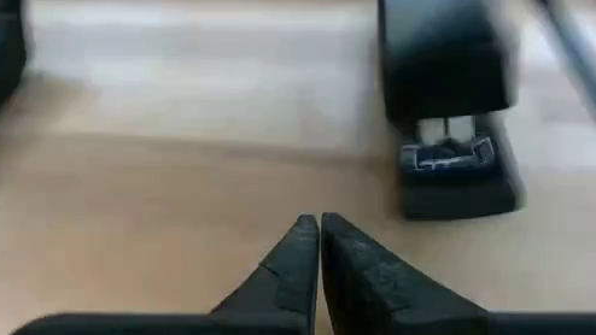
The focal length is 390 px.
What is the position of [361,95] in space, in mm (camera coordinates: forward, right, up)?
(183, 29, 34)

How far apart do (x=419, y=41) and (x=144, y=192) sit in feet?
0.39

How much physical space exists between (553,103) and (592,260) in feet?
0.25

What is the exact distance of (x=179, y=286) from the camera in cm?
13.0

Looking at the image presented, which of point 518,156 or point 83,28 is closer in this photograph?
point 518,156

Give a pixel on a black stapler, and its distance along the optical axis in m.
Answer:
(449, 99), 0.136 m

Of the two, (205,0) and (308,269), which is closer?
(308,269)

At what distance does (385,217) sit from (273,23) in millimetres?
137

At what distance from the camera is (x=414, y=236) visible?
0.14 metres

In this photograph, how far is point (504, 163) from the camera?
0.468ft

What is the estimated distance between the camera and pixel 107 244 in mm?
140

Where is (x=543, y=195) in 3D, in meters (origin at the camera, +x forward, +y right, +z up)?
(0.148, 0.091, -0.010)

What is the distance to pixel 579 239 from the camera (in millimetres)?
137

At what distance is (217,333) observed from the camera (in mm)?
34

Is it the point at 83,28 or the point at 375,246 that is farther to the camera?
the point at 83,28

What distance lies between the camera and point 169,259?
136 millimetres

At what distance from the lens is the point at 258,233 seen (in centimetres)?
14.1

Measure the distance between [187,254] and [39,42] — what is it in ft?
0.58
